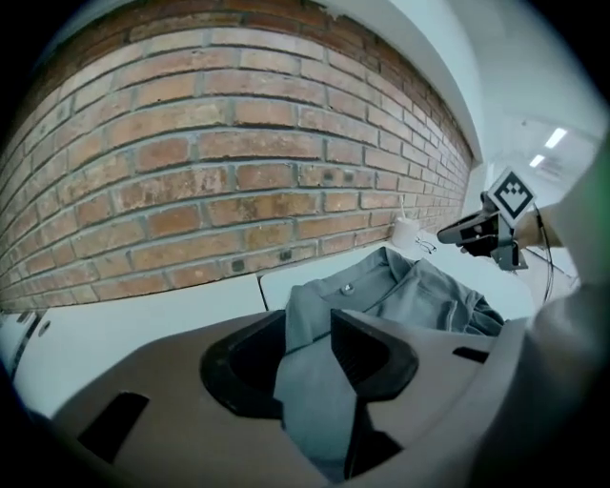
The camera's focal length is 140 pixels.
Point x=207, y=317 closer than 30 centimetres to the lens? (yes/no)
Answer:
Yes
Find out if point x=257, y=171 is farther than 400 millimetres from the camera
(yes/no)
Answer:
No
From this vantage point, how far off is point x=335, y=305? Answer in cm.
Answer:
24.7 centimetres
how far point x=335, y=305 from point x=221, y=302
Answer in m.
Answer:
0.213 metres
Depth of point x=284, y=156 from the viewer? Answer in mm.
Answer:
247 millimetres
